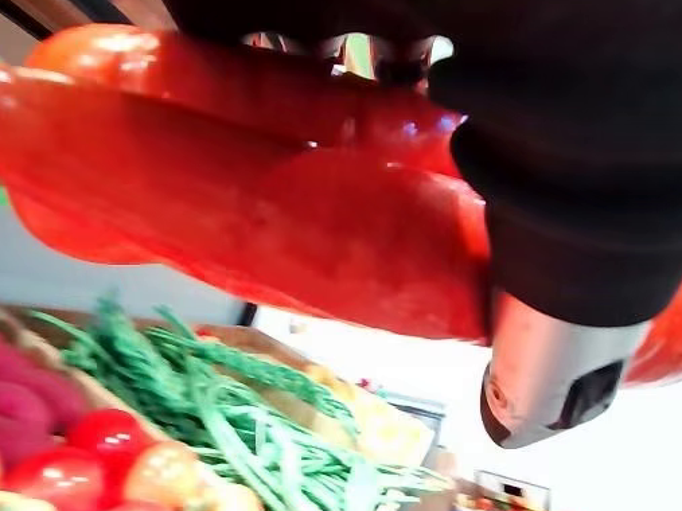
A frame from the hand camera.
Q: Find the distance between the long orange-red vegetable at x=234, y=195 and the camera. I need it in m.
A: Roughly 0.106 metres.
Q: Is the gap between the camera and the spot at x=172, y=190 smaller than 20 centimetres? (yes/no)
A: yes
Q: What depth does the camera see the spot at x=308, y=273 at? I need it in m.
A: Approximately 0.114 metres.
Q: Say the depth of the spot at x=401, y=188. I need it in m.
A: Close to 0.108 metres.
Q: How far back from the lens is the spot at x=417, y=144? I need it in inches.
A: 4.5 inches from the camera.
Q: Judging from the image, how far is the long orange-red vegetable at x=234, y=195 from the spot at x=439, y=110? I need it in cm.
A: ~6.2 centimetres
